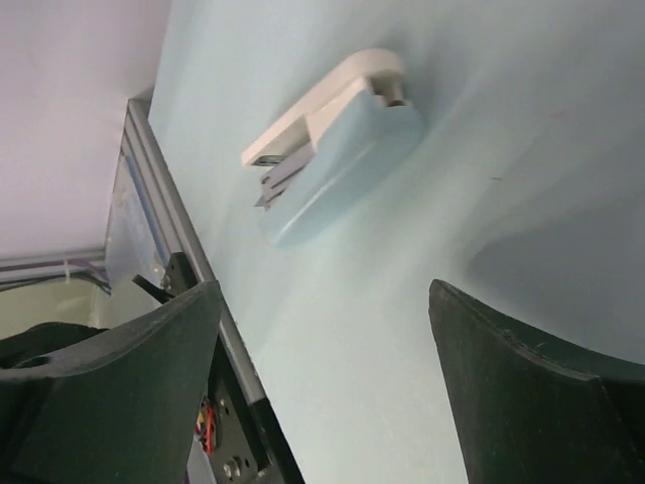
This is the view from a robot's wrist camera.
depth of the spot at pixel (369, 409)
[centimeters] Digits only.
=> 19.8
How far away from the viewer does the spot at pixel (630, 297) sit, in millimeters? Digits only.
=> 111
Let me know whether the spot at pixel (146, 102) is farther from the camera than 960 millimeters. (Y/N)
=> N
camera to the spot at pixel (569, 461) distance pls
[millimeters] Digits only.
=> 67
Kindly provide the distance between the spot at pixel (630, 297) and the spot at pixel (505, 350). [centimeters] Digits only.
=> 5.5
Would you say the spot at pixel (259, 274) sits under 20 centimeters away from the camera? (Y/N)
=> N
